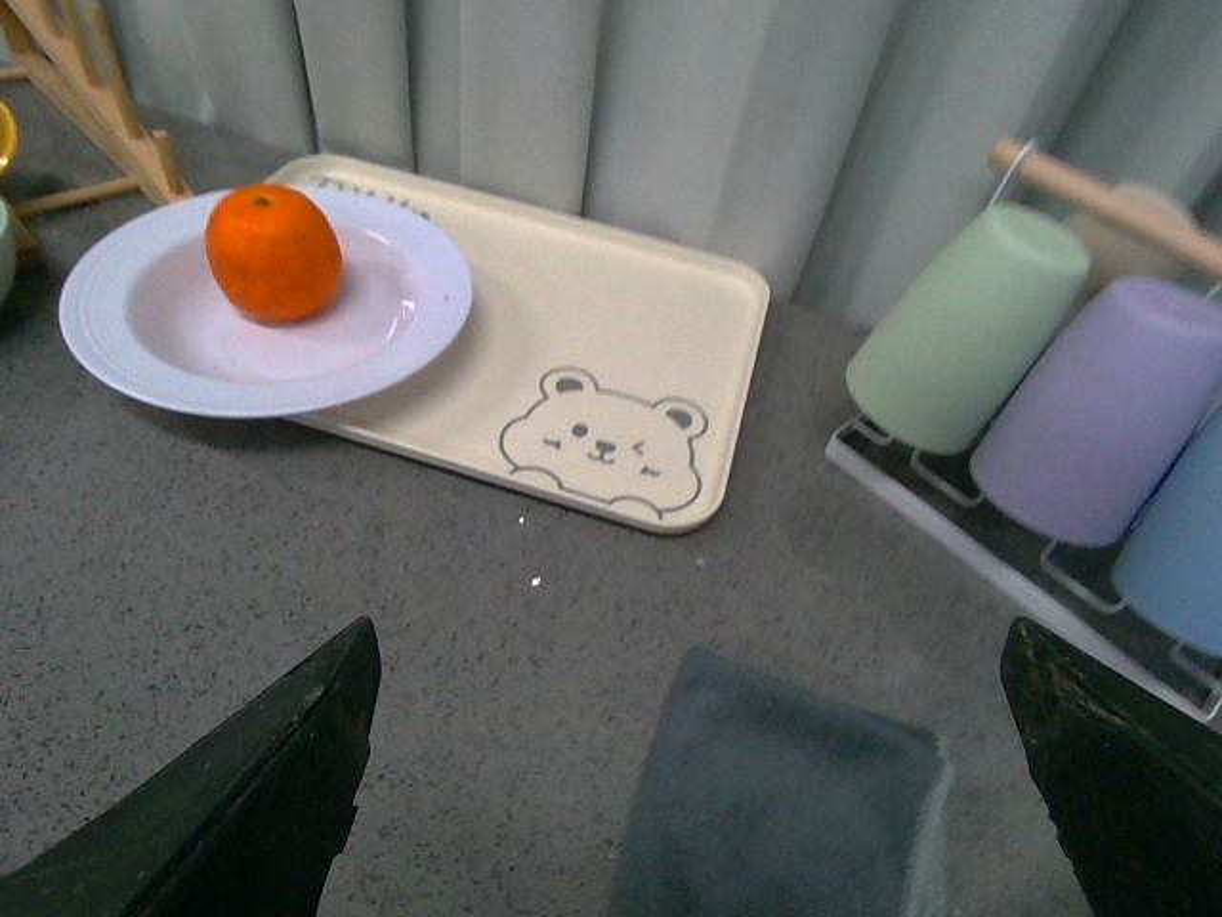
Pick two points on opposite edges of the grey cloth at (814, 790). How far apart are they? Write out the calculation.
Real size ≈ 12.1 cm
Edge pixels: (640, 781), (946, 798)
Apparent size = sqrt((946 - 640)^2 + (798 - 781)^2) = 306 px
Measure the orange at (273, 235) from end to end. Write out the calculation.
Real size ≈ 7.8 cm
Edge pixels: (273, 184), (273, 321)
Apparent size = 321 - 184 = 137 px
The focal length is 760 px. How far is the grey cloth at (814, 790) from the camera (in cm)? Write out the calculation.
Depth = focal length * real size / apparent size = 760 * 12.1 / 306 = 30.1 cm
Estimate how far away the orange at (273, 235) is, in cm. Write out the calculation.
Depth = focal length * real size / apparent size = 760 * 7.8 / 137 = 43.3 cm
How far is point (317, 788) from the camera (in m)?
0.083
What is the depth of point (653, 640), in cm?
35.5
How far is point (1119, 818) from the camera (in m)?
0.079
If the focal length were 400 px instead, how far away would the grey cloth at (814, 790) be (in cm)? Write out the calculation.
Depth = focal length * real size / apparent size = 400 * 12.1 / 306 = 15.8 cm
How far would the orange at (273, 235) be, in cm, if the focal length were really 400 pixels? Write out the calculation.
Depth = focal length * real size / apparent size = 400 * 7.8 / 137 = 22.8 cm
